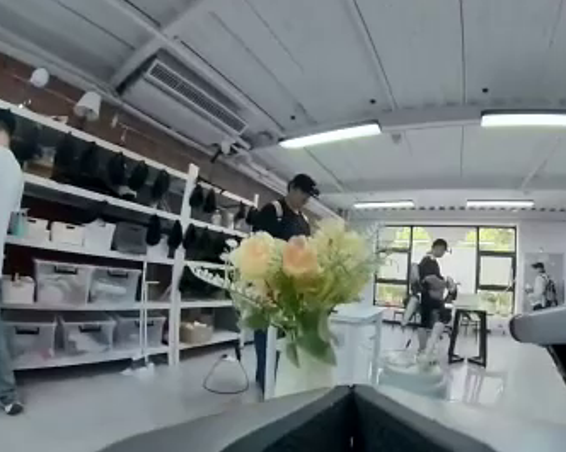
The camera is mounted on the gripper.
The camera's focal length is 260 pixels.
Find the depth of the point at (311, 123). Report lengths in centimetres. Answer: 332.6 cm
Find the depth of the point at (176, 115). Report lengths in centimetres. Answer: 289.9 cm
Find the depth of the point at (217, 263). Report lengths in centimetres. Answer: 306.9 cm
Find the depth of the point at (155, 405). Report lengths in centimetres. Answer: 158.6 cm
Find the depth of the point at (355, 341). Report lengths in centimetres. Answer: 118.9 cm
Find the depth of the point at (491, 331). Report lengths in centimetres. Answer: 402.3 cm
